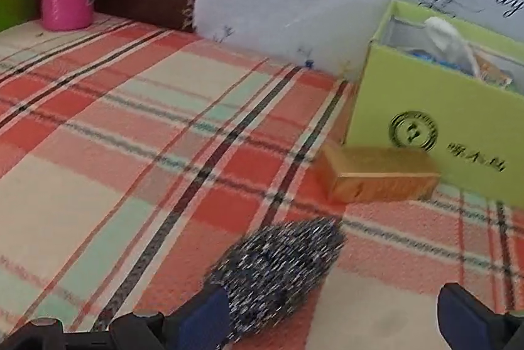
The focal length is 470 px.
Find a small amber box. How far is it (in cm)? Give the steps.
Pixel: (377, 174)
Endpoints: (311, 168), (437, 183)
Span in pixels = √((437 - 311)² + (183 - 168)²) = 127 px
Physical span ≈ 8.9 cm
Distance from the camera = focal length × physical span / span in pixels = 470 × 8.9 / 127 = 32.9 cm
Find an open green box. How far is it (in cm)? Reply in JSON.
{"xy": [516, 155], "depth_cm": 32.8}
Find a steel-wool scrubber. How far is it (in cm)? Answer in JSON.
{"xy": [280, 277], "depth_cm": 20.2}
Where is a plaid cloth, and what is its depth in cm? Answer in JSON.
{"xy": [88, 155], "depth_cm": 27.9}
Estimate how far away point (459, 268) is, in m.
0.282
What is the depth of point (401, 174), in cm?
30.9
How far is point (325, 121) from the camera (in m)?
0.384
